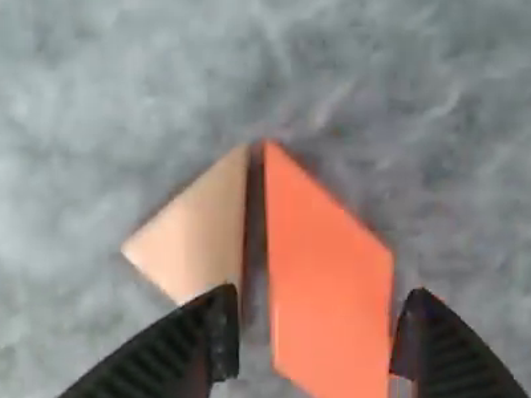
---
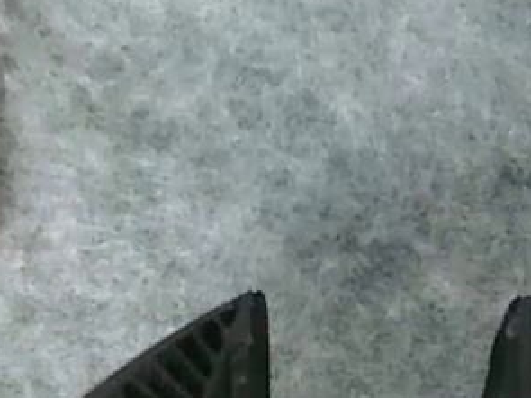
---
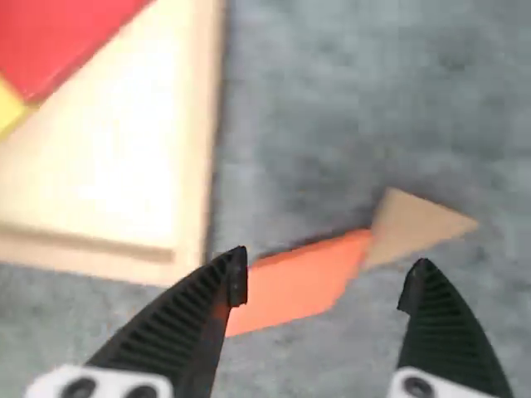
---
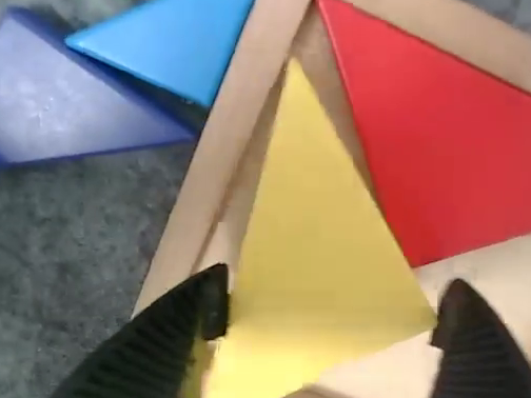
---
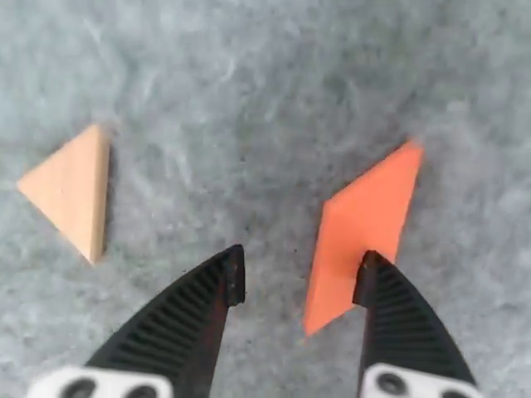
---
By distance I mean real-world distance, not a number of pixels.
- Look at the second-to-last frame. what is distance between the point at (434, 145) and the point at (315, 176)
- The point at (315, 176) lies at a distance from the point at (434, 145) of about 30 millimetres.
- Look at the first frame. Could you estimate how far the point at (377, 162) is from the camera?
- The z-distance from the camera to the point at (377, 162) is 123 millimetres.
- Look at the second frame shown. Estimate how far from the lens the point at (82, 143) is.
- Looking through the camera, the point at (82, 143) is about 146 millimetres away.
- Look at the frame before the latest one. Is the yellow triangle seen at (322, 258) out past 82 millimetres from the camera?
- yes
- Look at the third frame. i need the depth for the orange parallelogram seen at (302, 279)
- The orange parallelogram seen at (302, 279) sits 143 millimetres from the camera.
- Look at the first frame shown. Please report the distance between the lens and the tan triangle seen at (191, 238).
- The tan triangle seen at (191, 238) lies at roughly 123 millimetres from the camera.
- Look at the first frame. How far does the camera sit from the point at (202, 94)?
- The point at (202, 94) has a depth from the camera of 120 millimetres.
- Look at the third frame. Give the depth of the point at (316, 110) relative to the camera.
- By my estimate, the point at (316, 110) is 134 millimetres from the camera.
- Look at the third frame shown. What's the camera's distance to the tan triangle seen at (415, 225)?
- The distance between the camera and the tan triangle seen at (415, 225) comes out to 136 millimetres.
